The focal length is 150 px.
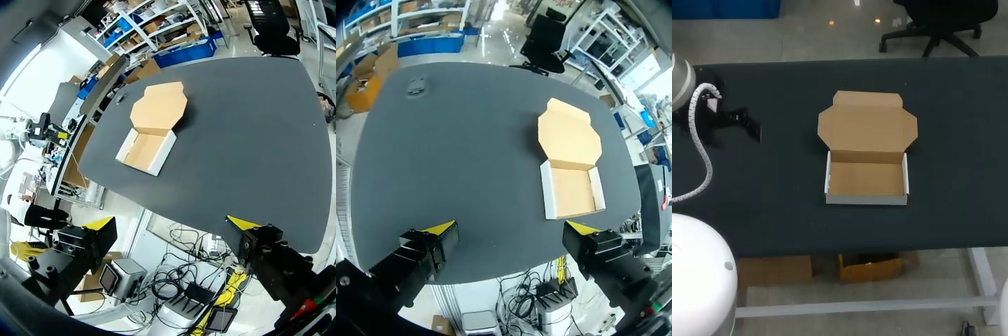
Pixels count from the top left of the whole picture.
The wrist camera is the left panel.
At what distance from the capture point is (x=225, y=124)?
386mm

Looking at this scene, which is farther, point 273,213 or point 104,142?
point 104,142

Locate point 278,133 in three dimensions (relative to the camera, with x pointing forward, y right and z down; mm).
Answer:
(290, 279, -89)

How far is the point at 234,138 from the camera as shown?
354mm

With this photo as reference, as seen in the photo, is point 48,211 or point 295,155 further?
point 48,211

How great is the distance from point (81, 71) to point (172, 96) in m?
3.707

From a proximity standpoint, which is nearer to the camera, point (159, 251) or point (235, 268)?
point (235, 268)

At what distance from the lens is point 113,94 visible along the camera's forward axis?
2.724 metres

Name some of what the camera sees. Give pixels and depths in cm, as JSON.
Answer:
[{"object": "box", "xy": [153, 125], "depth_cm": 48.8}]

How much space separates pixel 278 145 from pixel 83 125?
1.717 m

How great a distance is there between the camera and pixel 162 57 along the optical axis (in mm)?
2173

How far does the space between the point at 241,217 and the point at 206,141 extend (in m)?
0.226

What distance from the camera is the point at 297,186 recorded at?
226mm

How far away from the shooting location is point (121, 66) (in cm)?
206.9

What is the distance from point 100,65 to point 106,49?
481 mm

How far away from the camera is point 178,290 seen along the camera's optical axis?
0.792 meters

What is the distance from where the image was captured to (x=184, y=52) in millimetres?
1928

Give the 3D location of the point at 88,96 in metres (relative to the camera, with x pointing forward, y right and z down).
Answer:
(1.654, -1.105, -0.980)
